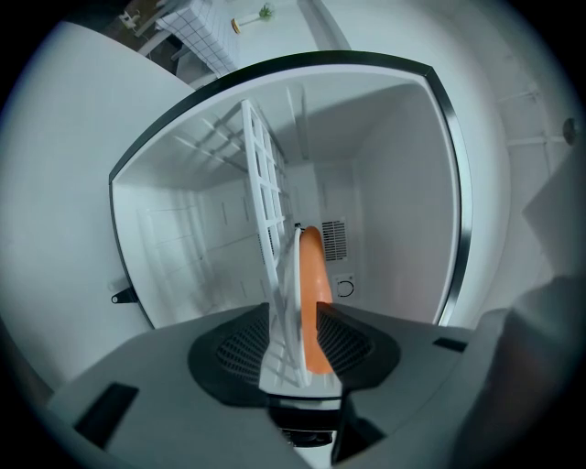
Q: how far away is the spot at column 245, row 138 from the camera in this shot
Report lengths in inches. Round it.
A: 4 in
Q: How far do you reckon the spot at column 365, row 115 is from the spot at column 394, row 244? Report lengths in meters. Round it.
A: 0.17 m
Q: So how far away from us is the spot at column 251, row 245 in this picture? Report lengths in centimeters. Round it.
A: 32 cm
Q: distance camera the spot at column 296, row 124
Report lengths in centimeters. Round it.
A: 13 cm
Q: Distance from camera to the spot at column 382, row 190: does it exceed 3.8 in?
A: Yes
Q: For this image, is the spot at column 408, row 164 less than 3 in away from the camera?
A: No
